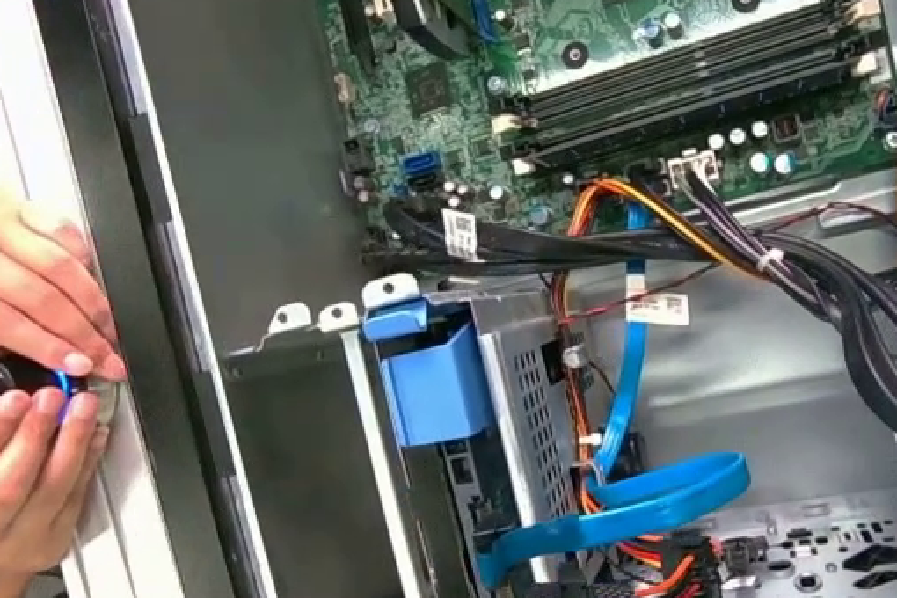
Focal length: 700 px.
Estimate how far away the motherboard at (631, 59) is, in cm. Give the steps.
Physical size ≈ 24.5 cm
Endpoints: (334, 83), (886, 39)
Size in the image = sqrt((886 - 334)^2 + (83 - 39)^2) = 554 px
Distance = focal length * physical size / size in the image = 700 * 24.5 / 554 = 31.0 cm
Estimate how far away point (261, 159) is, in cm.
26.9
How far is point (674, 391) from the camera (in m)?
0.334
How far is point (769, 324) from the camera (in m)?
0.319
